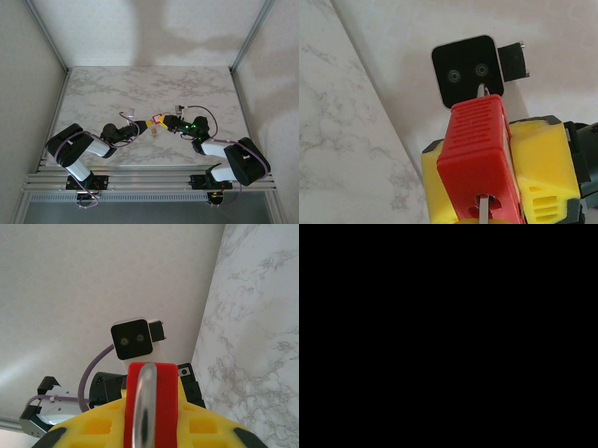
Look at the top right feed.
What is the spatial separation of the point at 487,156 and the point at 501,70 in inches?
4.91

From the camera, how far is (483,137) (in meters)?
0.096

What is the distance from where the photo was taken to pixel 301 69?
435 millimetres

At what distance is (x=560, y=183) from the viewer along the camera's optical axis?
122mm

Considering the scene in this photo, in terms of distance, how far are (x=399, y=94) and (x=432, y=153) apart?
1.896 ft

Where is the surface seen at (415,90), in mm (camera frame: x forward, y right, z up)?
(705, -70, 47)

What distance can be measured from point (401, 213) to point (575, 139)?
1.222 ft

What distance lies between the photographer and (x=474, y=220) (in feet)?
0.286

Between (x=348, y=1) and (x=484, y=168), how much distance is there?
2.342 ft

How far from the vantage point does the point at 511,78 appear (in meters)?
0.208

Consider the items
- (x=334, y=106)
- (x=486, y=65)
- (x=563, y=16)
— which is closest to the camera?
(x=486, y=65)

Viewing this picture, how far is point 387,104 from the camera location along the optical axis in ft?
2.323

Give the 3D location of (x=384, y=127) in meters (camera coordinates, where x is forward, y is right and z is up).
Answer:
(0.612, -0.121, -0.031)

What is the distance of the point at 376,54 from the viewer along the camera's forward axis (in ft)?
2.348

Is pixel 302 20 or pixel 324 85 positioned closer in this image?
pixel 324 85

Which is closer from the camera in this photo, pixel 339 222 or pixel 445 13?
pixel 339 222

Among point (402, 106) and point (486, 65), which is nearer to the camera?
point (486, 65)

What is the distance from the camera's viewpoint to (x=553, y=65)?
66.7cm

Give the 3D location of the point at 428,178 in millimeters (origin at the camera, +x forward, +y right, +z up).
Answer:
(138, -9, -30)

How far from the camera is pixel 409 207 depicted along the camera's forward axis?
1.769 ft

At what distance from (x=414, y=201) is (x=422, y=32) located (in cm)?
35.8

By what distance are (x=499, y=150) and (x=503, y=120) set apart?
28mm

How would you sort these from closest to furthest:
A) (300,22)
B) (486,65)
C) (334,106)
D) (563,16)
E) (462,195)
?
(462,195)
(486,65)
(334,106)
(300,22)
(563,16)
